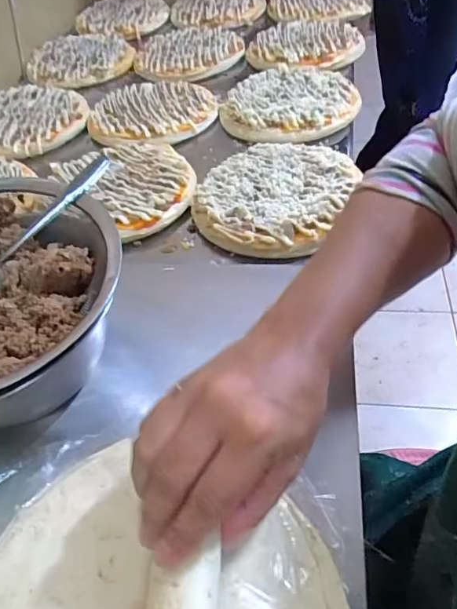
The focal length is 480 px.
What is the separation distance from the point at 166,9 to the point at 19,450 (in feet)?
3.134

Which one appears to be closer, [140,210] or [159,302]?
[159,302]

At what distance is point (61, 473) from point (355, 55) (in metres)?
0.785

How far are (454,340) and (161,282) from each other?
3.171ft

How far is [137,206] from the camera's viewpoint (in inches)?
22.35

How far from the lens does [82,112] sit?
29.57 inches

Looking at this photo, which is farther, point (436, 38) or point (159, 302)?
point (436, 38)

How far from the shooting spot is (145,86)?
807 mm

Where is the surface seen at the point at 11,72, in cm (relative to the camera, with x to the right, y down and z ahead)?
(-38.5, -41.2, 86.3)

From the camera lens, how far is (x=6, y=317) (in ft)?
1.116

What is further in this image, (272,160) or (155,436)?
(272,160)

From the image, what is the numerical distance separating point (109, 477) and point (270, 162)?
428 mm

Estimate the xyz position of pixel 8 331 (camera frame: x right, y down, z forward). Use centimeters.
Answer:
(-15.1, 1.9, 33.3)

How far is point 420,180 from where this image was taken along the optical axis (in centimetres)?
31.5

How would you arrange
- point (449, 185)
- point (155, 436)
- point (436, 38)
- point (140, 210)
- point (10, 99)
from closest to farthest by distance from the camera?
point (155, 436) → point (449, 185) → point (140, 210) → point (10, 99) → point (436, 38)

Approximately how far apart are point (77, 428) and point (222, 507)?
25.3 cm

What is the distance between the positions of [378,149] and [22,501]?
1.125 m

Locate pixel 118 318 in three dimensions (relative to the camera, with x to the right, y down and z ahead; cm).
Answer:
(-10.6, 1.3, 47.0)

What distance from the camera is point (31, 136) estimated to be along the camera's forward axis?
72.1cm

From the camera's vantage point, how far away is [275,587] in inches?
9.38

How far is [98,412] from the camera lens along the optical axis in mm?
434

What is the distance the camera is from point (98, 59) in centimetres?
89.4

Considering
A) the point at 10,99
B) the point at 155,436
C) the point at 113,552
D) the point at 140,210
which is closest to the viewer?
the point at 155,436
